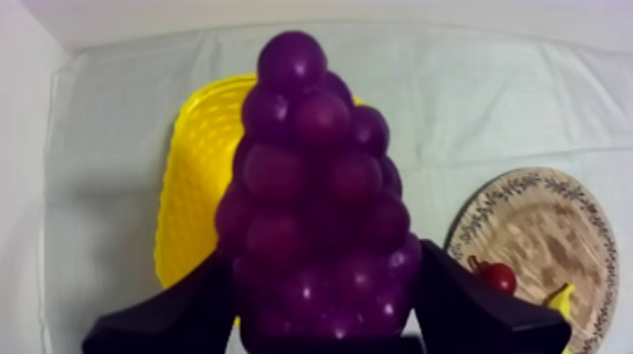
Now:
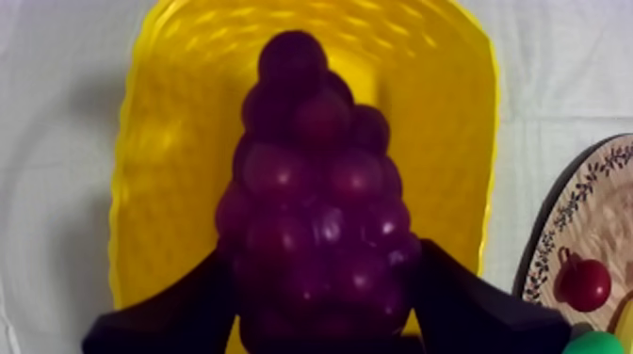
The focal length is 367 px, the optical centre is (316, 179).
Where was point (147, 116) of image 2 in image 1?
[178, 166]
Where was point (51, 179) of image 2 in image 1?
[95, 215]
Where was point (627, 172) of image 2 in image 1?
[527, 197]
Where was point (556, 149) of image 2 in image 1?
[458, 185]
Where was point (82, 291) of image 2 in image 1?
[113, 296]
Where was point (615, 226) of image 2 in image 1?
[523, 239]
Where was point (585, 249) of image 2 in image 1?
[495, 258]
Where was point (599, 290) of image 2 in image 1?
[504, 284]
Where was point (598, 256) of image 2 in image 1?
[509, 263]
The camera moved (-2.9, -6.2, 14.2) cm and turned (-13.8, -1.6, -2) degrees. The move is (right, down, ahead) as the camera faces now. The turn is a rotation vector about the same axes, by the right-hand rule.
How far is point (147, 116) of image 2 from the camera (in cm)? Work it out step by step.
In image 1: (178, 166)
Lens distortion: too large to triangulate
Estimated depth: about 18.5 cm
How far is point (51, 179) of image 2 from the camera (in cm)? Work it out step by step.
In image 1: (95, 215)
Lens distortion: too large to triangulate
Estimated depth: about 27.0 cm
